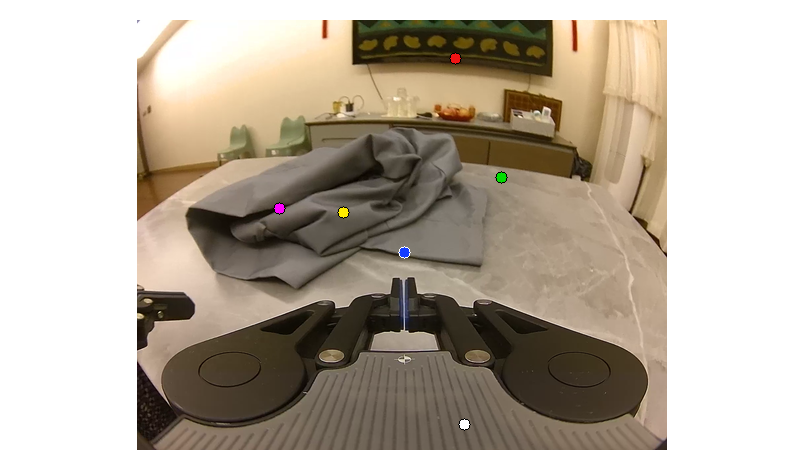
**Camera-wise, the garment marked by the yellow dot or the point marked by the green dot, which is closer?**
garment marked by the yellow dot

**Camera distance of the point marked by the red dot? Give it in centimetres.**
135.9

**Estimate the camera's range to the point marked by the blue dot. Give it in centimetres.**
30.5

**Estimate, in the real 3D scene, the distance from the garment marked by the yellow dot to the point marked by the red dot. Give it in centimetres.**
163.6

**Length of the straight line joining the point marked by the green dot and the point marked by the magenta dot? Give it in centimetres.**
47.7

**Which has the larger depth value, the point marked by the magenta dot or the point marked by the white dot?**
point marked by the magenta dot

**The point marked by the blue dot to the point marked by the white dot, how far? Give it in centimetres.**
26.7

